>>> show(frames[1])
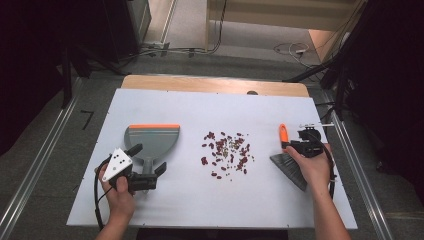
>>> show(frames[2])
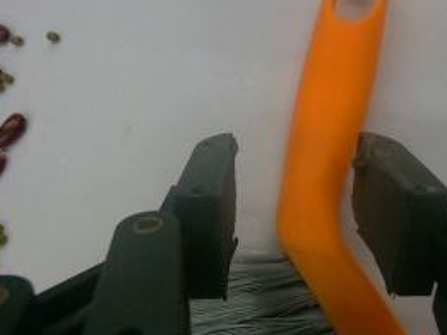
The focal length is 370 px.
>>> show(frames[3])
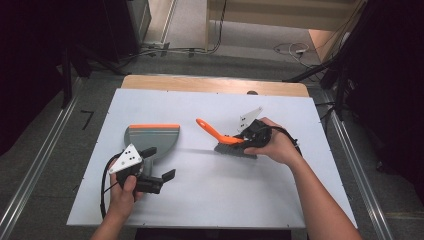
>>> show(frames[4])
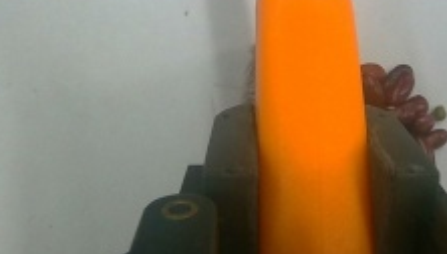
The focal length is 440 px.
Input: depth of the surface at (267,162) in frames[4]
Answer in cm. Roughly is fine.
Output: The camera's distance to the surface at (267,162) in frames[4] comes out to 8 centimetres.
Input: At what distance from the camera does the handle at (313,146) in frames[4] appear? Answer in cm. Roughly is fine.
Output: The camera is separated from the handle at (313,146) in frames[4] by 8 centimetres.
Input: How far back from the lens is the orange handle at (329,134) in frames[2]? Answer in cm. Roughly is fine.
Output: In camera coordinates, the orange handle at (329,134) in frames[2] has a depth of 12 centimetres.
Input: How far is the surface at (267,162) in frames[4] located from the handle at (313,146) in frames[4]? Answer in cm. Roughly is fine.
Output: The direct distance between the surface at (267,162) in frames[4] and the handle at (313,146) in frames[4] works out to 1 centimetre.
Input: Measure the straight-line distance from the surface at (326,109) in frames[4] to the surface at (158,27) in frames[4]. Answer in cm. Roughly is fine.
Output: The distance separating the surface at (326,109) in frames[4] and the surface at (158,27) in frames[4] is roughly 11 centimetres.
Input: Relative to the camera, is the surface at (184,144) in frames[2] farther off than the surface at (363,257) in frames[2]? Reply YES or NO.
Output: YES.
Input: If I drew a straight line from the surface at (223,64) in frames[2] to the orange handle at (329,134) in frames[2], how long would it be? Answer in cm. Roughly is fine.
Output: The straight-line distance between the surface at (223,64) in frames[2] and the orange handle at (329,134) in frames[2] is 6 centimetres.
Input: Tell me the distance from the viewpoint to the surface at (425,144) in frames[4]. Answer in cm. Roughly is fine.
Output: The range from the camera to the surface at (425,144) in frames[4] is 15 centimetres.
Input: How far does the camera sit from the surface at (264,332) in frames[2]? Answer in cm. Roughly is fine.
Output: The surface at (264,332) in frames[2] has a depth from the camera of 12 centimetres.
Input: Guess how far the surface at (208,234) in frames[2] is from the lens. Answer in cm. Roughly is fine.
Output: From where the picture was taken, the surface at (208,234) in frames[2] is about 8 centimetres away.
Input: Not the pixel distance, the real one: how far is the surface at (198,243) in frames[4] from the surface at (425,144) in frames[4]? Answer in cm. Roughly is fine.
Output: The straight-line distance between the surface at (198,243) in frames[4] and the surface at (425,144) in frames[4] is 11 centimetres.
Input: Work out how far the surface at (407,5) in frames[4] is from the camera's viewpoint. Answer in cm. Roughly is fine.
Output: The range from the camera to the surface at (407,5) in frames[4] is 17 centimetres.
